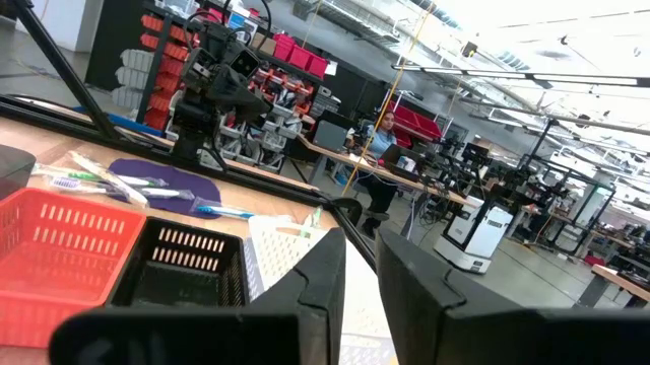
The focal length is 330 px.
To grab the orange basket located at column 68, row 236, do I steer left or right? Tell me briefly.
Should be left.
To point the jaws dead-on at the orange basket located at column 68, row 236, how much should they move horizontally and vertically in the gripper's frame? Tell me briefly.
Move 0.286 meters to the left and 0.119 meters down.
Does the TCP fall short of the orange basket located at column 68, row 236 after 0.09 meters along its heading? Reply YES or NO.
YES
